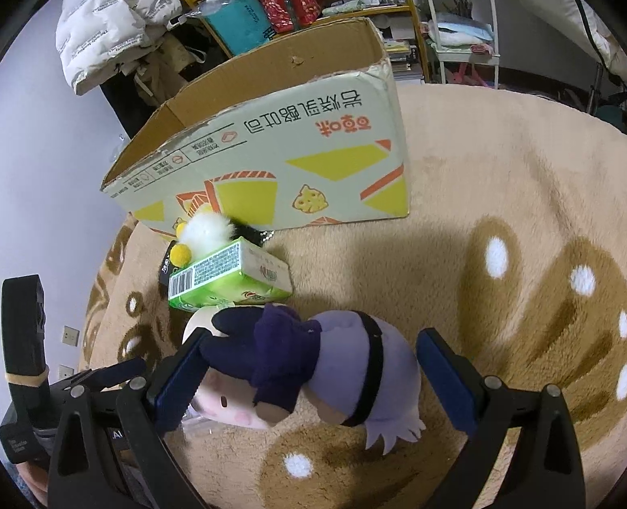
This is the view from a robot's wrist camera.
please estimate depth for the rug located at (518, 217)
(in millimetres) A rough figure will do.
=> 134 mm
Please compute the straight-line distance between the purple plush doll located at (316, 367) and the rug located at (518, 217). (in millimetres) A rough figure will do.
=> 169 mm
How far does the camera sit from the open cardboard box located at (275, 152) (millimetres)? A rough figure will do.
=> 124 mm
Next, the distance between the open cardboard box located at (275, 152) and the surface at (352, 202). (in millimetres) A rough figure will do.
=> 60 mm
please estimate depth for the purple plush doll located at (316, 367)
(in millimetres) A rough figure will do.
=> 94 mm
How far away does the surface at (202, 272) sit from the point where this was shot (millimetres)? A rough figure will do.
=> 145 mm
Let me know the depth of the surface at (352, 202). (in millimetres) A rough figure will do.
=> 159 mm
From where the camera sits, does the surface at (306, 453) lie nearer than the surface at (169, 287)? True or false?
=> true
